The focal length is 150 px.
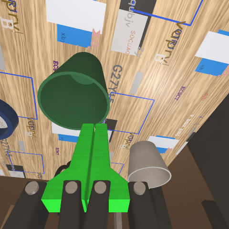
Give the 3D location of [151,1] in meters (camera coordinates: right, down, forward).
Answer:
(0.046, -0.139, 0.185)

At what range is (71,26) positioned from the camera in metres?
0.20

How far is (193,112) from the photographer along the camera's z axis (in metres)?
0.30

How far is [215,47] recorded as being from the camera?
0.734 ft

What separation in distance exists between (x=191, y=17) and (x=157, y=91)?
114mm

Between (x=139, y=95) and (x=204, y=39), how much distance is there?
124 millimetres

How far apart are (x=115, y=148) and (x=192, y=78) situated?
223mm

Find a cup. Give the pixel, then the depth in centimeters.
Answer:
[75, 93], 22.8 centimeters

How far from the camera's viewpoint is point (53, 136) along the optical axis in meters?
0.33

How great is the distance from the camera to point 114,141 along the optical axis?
1.150 feet

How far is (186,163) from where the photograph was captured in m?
1.68

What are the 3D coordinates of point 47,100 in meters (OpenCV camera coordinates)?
(-0.079, -0.016, 0.175)

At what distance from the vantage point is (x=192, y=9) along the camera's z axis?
193 millimetres

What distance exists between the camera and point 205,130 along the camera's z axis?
645 mm
